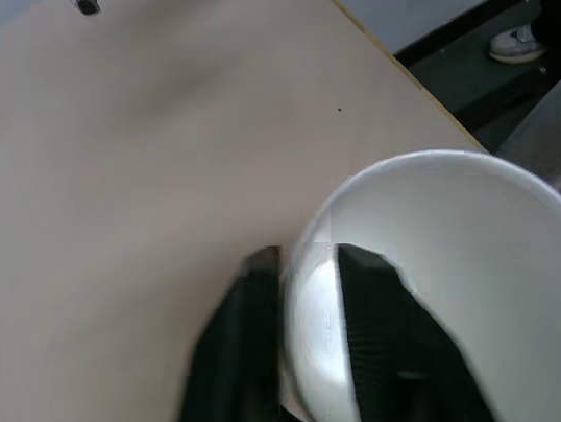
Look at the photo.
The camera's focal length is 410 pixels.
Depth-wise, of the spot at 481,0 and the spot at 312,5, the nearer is the spot at 312,5.
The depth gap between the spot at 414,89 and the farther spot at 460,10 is seventy centimetres.
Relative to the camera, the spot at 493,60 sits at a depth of one hundred four centimetres.
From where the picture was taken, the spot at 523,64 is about one hundred two centimetres away.
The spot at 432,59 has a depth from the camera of one hundred seven centimetres.
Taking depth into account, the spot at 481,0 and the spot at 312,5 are eighty-four centimetres apart.
